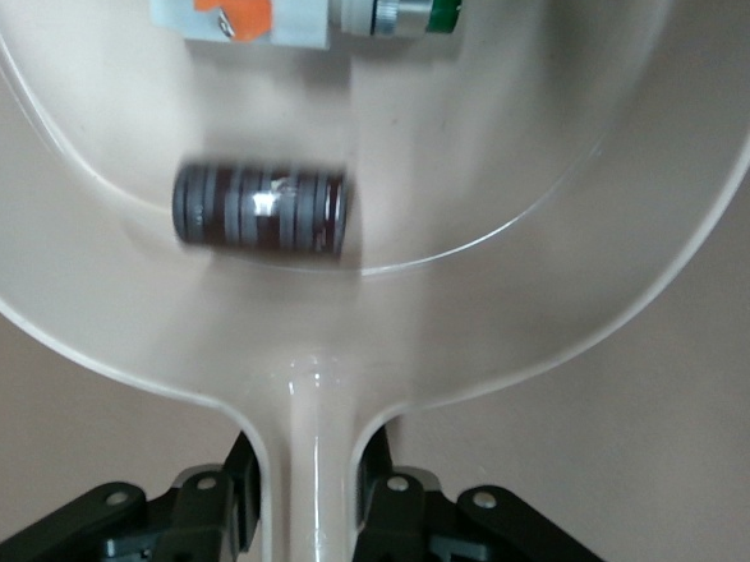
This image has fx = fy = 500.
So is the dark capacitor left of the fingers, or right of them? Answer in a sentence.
Pretty sure it's left.
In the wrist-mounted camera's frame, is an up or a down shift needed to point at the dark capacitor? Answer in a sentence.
Move up in the image.
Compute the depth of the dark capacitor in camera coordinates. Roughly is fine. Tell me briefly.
Maybe 16 centimeters.
